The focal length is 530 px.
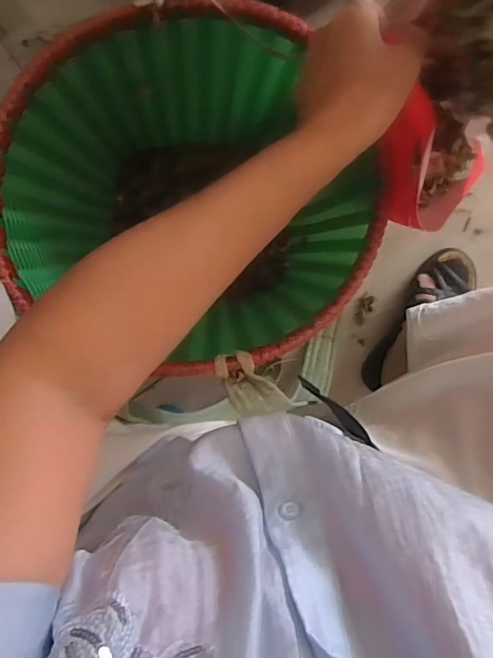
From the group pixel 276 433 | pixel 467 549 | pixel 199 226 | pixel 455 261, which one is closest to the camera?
pixel 467 549

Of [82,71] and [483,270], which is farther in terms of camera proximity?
[483,270]

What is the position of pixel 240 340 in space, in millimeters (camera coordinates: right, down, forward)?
(-6, 11, 528)

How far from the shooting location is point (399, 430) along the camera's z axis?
0.45m

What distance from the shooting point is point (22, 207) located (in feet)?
1.71

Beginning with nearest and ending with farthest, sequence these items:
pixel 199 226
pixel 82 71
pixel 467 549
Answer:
pixel 467 549 → pixel 199 226 → pixel 82 71

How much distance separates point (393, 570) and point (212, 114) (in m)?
0.54

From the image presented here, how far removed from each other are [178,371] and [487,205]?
1.841ft

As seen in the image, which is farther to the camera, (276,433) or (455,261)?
(455,261)

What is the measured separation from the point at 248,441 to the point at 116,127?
17.58 inches

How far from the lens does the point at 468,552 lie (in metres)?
0.23

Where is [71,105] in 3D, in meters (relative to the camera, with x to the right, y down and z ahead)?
(-0.175, -0.223, 0.529)

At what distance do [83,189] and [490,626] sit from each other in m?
0.56

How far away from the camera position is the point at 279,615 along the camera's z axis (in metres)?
0.22

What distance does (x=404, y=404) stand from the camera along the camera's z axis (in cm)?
47.3

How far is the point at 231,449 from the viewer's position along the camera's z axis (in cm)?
32.1

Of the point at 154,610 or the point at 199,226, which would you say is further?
the point at 199,226

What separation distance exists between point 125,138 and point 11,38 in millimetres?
271

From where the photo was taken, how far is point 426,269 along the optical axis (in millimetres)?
761

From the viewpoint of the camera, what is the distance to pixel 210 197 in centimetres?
28.0

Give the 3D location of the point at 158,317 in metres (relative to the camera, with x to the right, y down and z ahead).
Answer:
(-0.046, -0.006, 0.277)

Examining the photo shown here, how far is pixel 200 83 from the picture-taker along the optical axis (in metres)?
0.57

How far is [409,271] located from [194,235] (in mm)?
578
